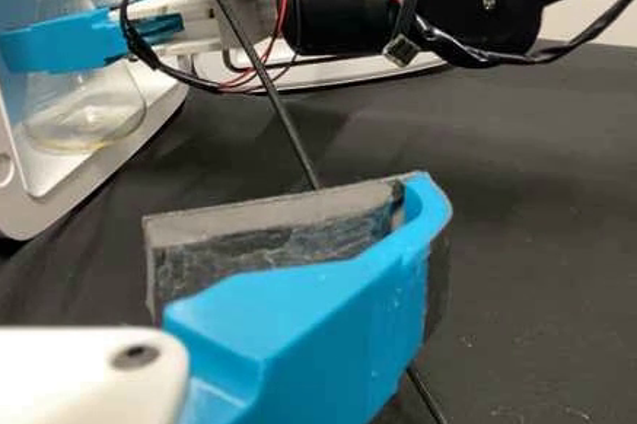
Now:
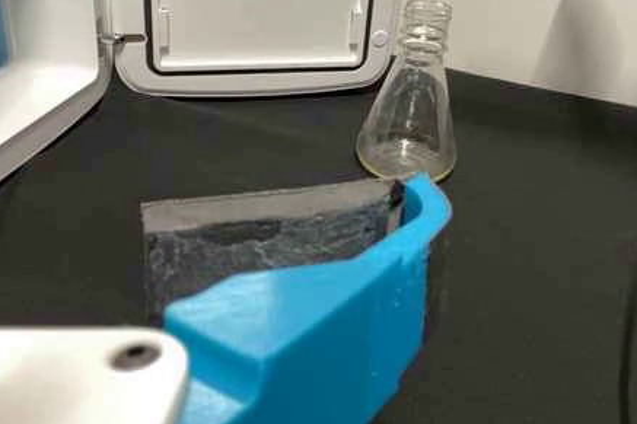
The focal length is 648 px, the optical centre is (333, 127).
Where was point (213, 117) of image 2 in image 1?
[292, 108]
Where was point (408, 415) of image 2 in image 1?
[529, 395]
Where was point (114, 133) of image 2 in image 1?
[199, 132]
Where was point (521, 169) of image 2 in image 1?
[621, 134]
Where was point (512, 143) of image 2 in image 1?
[608, 107]
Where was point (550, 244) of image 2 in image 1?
out of view
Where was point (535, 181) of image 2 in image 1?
out of view
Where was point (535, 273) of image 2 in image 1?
out of view
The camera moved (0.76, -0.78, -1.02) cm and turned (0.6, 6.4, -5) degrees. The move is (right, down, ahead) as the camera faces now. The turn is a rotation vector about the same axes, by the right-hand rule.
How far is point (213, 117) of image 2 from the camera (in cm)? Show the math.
In image 1: (292, 108)
Lens distortion: small
Without the rotation = (292, 108) rotated by (-0.6, -6.4, 5) degrees = (220, 108)
Shift in y = 108 - 117 = -9 px, too small to triangulate
Depth by eye ≈ 57.8 cm
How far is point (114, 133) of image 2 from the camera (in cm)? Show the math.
In image 1: (199, 132)
Lens distortion: small
Without the rotation = (199, 132) rotated by (-0.6, -6.4, 5) degrees = (121, 124)
Shift in y = 124 - 133 = -9 px, too small to triangulate
Depth by eye ≈ 53.3 cm
